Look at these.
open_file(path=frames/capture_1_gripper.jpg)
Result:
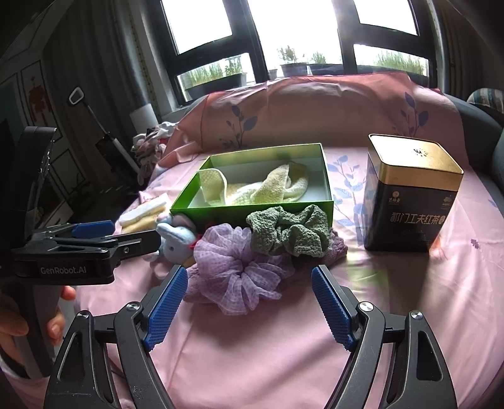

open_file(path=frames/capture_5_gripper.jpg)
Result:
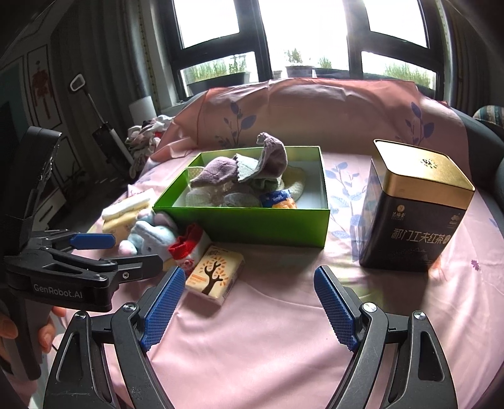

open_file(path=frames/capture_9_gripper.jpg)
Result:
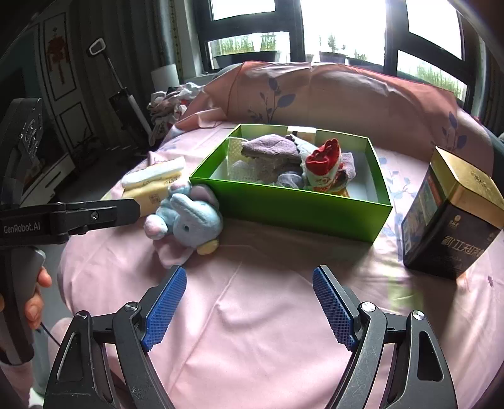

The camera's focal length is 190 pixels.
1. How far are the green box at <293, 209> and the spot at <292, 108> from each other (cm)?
43.6cm
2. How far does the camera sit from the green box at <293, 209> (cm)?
24.1cm
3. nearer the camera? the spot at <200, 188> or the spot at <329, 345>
the spot at <329, 345>
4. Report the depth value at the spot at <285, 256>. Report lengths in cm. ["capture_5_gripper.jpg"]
26.7cm
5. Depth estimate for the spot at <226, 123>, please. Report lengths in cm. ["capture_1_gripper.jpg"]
64.1cm
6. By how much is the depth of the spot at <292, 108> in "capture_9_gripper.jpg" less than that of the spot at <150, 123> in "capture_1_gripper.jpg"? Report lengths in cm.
51.4cm
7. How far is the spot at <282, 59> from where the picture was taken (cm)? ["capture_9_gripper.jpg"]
96.3cm
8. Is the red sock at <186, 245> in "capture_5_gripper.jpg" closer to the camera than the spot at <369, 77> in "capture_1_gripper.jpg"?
yes
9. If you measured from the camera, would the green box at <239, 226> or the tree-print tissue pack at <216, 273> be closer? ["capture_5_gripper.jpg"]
the tree-print tissue pack
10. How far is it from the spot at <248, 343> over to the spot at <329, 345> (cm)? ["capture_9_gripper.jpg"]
8.4cm
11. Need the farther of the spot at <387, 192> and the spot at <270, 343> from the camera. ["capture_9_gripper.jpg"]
the spot at <387, 192>
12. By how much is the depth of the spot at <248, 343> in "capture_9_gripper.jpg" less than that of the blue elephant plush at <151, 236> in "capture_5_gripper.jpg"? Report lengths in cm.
7.8cm
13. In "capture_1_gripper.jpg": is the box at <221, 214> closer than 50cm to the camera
yes
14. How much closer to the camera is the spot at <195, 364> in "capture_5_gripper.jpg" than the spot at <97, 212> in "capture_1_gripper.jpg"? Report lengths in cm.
138.9cm
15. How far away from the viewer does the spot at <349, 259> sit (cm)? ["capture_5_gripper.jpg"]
24.1cm
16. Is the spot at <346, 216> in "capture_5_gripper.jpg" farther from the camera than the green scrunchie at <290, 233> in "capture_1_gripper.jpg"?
yes
